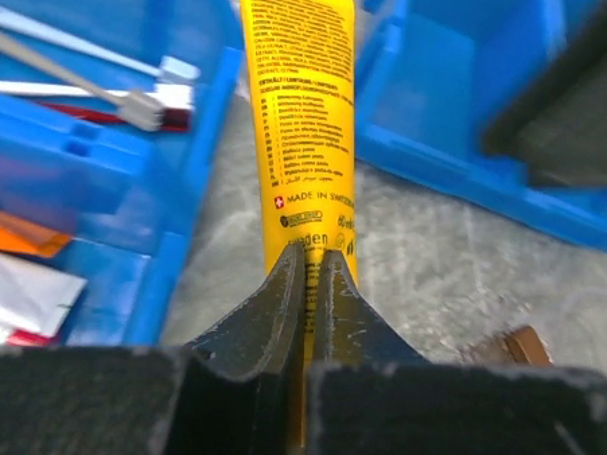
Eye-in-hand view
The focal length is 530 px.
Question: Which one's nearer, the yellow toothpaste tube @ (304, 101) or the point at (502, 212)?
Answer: The yellow toothpaste tube @ (304, 101).

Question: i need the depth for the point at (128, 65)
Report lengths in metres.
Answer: 0.410 m.

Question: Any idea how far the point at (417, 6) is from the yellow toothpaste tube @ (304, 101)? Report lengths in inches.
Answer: 17.8 in.

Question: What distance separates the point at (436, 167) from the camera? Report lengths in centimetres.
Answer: 42.2 cm.

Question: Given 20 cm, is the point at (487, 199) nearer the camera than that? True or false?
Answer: False.

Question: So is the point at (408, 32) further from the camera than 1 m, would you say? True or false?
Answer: False.

